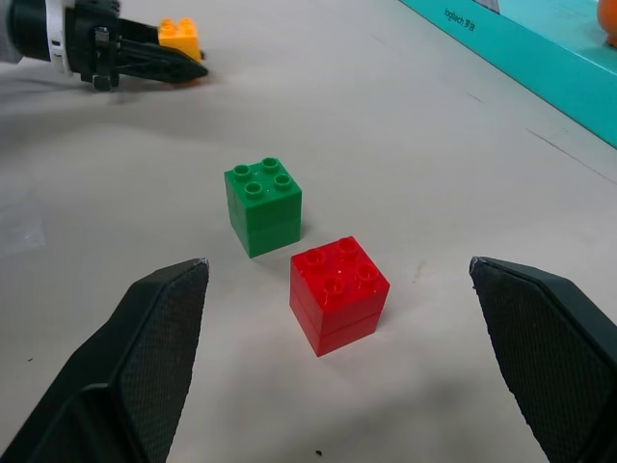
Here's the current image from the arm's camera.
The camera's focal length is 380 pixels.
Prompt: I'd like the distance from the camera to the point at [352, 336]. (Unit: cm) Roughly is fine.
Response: 16 cm

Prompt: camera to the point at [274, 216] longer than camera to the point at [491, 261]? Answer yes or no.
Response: yes

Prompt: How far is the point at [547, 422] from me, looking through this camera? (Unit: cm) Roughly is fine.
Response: 7 cm

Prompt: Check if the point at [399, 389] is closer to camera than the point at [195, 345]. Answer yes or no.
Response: no

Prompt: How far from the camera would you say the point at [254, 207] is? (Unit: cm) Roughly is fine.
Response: 18 cm

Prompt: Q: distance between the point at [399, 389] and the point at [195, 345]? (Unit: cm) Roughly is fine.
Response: 10 cm

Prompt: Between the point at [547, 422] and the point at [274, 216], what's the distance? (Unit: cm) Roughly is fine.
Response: 14 cm

